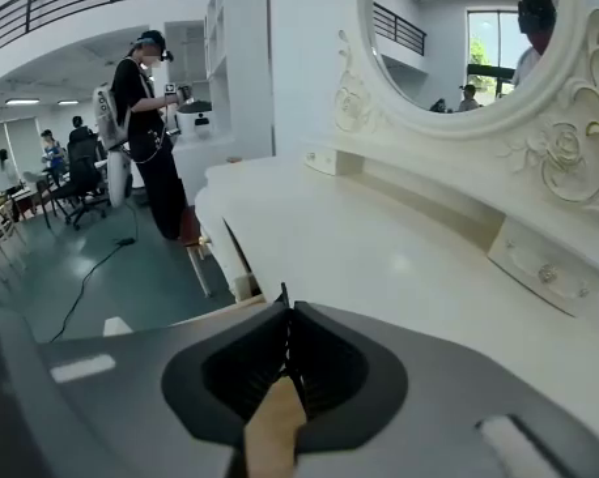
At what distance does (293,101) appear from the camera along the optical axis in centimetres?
80.5

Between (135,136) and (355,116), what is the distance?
1.308 meters

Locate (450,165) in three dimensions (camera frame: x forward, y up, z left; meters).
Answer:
(0.313, 0.135, -0.296)

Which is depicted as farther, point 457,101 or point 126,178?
point 126,178

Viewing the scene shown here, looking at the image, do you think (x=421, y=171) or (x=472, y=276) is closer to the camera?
(x=472, y=276)

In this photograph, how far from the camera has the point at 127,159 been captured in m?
1.027

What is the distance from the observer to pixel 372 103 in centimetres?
43.1

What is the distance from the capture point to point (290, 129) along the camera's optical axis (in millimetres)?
921

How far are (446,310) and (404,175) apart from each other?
35.6 centimetres

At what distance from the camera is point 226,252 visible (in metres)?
0.330

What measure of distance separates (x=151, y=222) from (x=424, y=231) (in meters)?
2.233

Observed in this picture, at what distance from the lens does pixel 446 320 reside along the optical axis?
0.587 ft

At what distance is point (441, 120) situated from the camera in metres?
0.302

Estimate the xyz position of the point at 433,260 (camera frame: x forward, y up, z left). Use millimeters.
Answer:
(250, -34, -187)

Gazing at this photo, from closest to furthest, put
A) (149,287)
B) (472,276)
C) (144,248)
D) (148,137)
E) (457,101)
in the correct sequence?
(472,276)
(457,101)
(148,137)
(149,287)
(144,248)

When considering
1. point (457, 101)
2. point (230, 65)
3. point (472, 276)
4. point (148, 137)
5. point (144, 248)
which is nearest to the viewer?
point (472, 276)

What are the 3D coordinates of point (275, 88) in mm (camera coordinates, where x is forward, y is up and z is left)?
(945, 875, 139)

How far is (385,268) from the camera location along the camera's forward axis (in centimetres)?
24.6

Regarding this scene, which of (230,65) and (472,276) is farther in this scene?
(230,65)

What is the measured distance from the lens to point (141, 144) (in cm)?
95.6

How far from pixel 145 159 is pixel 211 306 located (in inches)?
40.28

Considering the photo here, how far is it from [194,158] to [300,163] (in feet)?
2.539

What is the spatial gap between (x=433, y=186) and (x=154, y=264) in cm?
166.3
